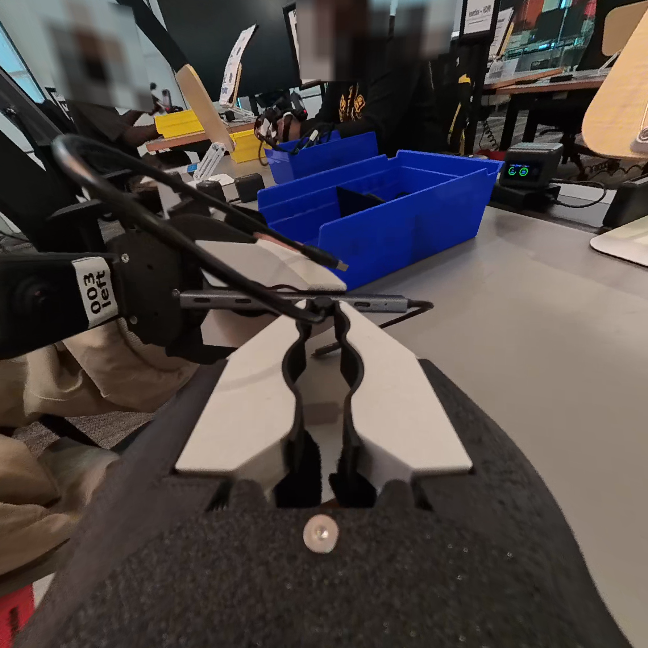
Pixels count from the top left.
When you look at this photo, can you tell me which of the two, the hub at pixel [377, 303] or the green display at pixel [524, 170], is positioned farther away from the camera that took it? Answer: the green display
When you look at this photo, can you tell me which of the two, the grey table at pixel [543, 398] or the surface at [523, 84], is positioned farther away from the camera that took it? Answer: the surface at [523, 84]
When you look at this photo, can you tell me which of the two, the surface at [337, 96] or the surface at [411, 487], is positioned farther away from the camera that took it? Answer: the surface at [337, 96]
